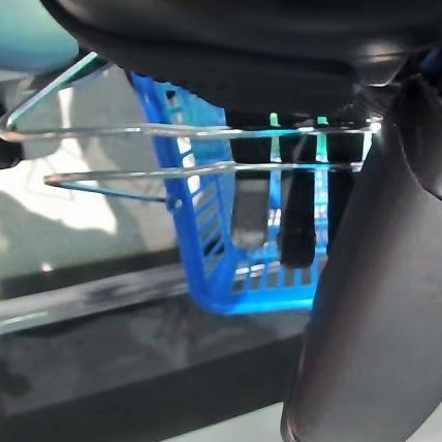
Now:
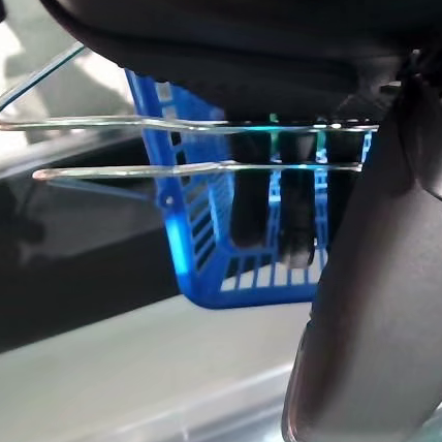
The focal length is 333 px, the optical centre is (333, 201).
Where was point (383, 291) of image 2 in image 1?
moved
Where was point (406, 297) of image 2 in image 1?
moved
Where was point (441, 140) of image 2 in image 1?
on the gripper
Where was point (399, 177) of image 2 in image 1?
on the gripper
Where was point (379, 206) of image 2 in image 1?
on the gripper
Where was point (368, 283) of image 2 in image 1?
on the gripper
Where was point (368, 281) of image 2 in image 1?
on the gripper
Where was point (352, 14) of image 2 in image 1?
on the gripper
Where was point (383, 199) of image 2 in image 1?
on the gripper
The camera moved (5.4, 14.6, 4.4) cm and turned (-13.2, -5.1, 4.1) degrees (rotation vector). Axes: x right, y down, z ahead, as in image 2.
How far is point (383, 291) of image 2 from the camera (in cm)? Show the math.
In image 1: it moved, so can't triangulate
Depth by eye ≈ 7.2 cm
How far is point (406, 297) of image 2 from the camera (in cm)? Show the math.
In image 1: it moved, so can't triangulate
Depth by eye ≈ 7.1 cm
